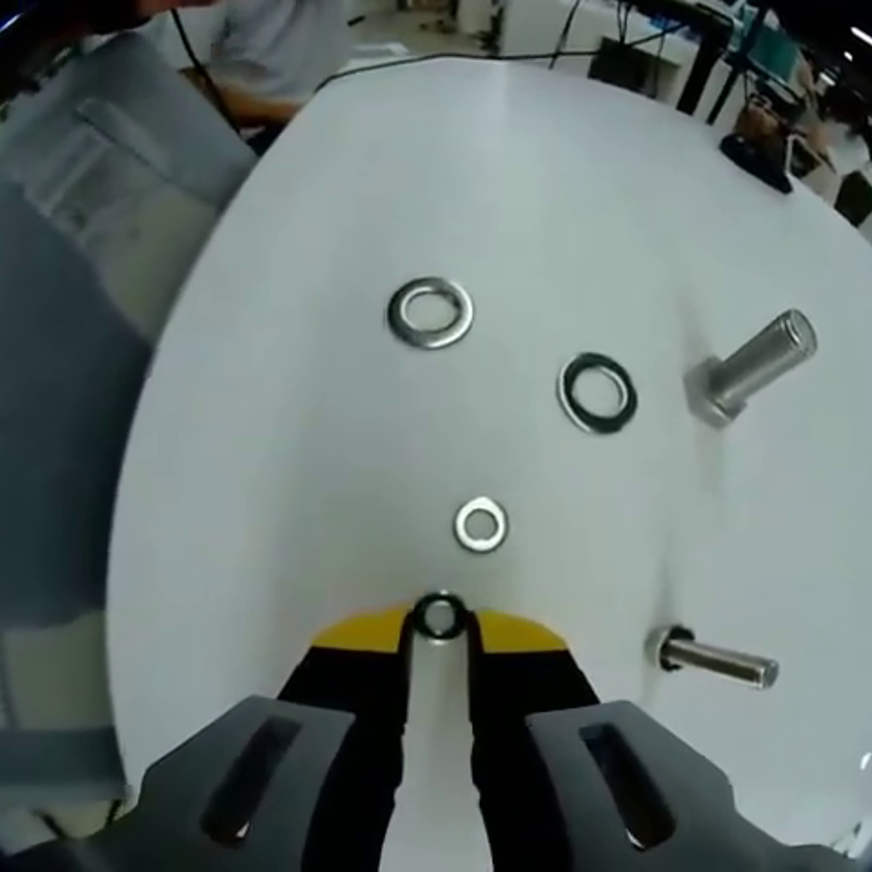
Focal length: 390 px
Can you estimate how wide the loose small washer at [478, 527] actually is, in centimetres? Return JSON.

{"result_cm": 2}

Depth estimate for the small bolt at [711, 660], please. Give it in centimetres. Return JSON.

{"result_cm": 8}

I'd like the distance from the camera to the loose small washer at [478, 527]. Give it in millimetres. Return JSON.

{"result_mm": 129}

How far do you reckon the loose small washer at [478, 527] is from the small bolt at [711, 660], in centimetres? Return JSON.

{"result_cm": 9}

